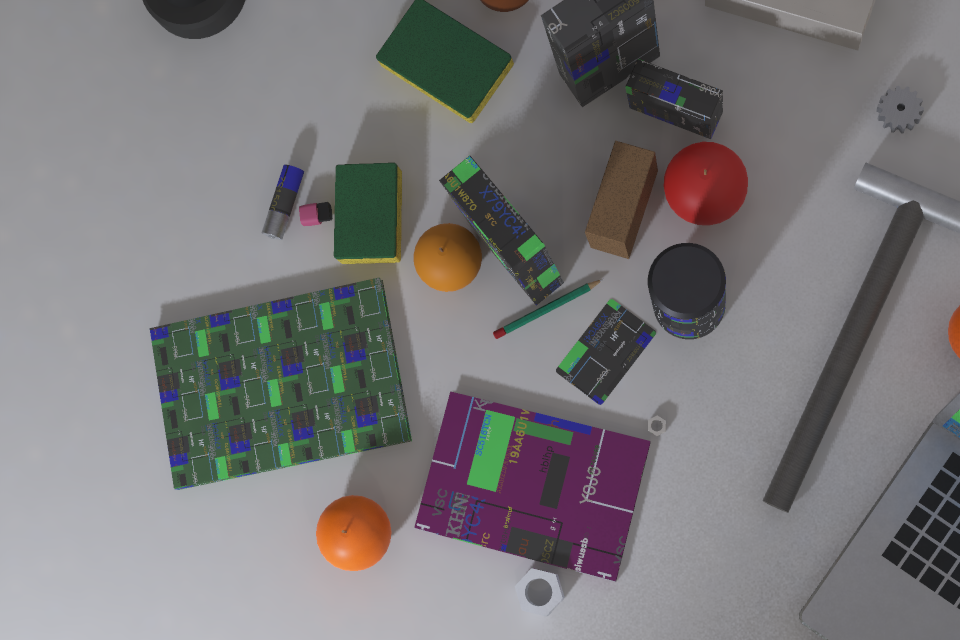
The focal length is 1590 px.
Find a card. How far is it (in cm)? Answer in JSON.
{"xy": [605, 351], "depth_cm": 146.8}
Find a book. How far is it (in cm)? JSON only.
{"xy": [279, 384], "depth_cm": 149.6}
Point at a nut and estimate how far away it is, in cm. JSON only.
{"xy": [525, 599], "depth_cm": 142.2}
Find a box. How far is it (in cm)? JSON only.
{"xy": [600, 42], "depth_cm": 138.1}
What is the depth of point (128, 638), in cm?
149.1
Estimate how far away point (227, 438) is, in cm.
149.5
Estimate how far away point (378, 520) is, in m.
1.42
